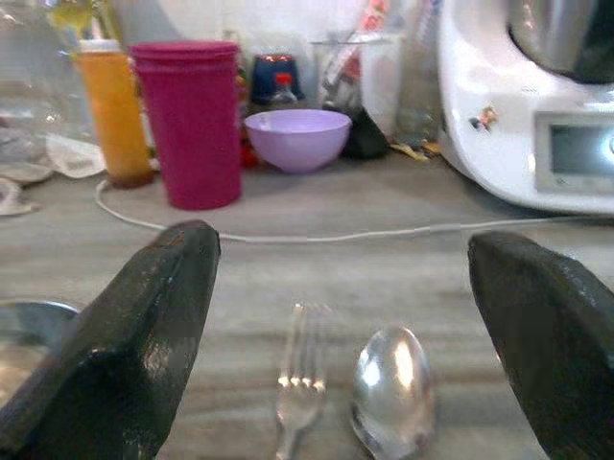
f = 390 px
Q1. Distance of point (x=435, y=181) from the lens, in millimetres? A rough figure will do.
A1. 488 mm

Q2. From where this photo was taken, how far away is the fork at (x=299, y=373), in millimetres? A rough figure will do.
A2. 217 mm

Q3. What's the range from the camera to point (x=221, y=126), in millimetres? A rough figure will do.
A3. 390 mm

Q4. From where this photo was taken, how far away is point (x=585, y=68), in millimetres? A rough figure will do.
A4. 395 mm

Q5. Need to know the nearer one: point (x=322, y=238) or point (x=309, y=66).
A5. point (x=322, y=238)

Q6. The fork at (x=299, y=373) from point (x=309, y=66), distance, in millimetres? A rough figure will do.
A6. 511 mm

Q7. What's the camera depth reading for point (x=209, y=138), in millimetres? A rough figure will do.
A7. 387 mm

